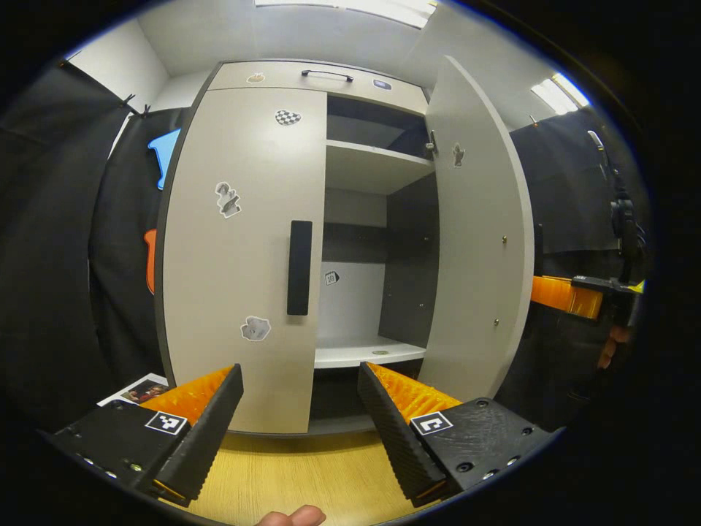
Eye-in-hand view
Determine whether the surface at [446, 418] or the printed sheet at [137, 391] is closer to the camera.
surface at [446, 418]
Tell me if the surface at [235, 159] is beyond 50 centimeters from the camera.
No.
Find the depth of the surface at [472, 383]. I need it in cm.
30.8
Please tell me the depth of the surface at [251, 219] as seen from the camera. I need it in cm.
31.3
